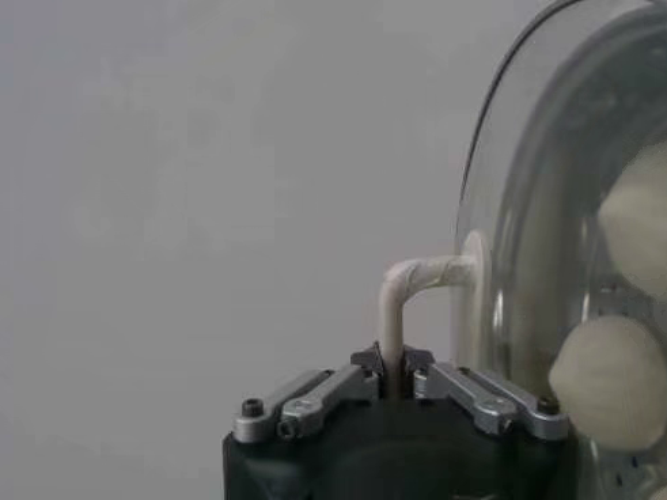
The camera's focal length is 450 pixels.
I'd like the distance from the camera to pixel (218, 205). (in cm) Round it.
52 centimeters, roughly.
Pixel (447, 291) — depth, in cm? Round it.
About 50 centimeters from the camera.
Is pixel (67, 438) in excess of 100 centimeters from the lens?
No.
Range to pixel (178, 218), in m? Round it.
Roughly 0.53 meters from the viewpoint.
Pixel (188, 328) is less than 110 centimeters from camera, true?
Yes.
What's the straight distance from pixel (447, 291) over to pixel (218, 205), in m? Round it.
approx 0.28 meters
